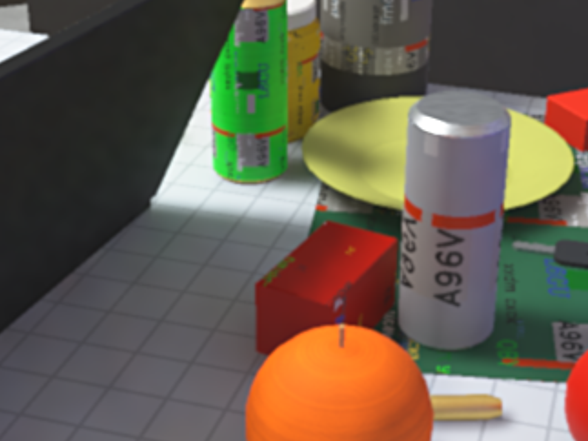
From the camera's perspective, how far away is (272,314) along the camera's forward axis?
23.47 inches

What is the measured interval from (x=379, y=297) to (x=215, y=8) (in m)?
0.185

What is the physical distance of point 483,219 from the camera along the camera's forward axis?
57.1 cm

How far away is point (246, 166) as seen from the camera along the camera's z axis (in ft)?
2.550

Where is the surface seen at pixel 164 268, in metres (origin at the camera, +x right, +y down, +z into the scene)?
(-0.077, 0.028, 0.692)

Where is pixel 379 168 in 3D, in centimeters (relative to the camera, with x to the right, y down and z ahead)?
(6.1, -3.7, 80.0)

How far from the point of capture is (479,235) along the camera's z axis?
57.5cm

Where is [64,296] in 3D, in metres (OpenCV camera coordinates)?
(-0.130, 0.043, 0.666)

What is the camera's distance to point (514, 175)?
0.789 meters

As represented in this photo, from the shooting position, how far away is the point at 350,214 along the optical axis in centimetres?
75.0

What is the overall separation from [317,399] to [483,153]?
6.25 inches

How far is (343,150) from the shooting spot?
81.3 cm

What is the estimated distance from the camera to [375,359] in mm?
482

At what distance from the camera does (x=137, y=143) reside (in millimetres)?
648
